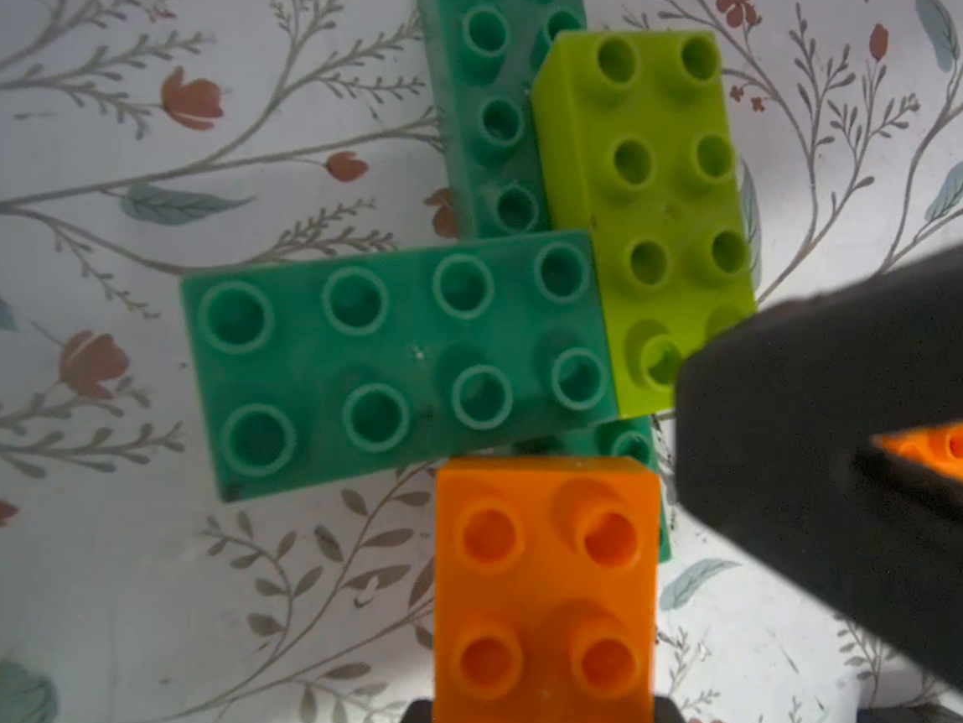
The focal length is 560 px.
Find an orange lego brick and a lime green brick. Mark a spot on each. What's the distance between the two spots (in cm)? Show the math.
Orange lego brick: at (546, 527), depth ≈ 7.3 cm
Lime green brick: at (629, 111), depth ≈ 9.9 cm
Gap in the image plane ≈ 6.5 cm
Depth gap = 9.9 − 7.3 = 2.6 cm
Straight-line distance = √(gap in the image plane² + depth gap²) = √(6.5² + 2.6²) = 7.0 cm
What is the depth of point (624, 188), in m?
0.095
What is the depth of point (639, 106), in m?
0.099
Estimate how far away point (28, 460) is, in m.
0.105
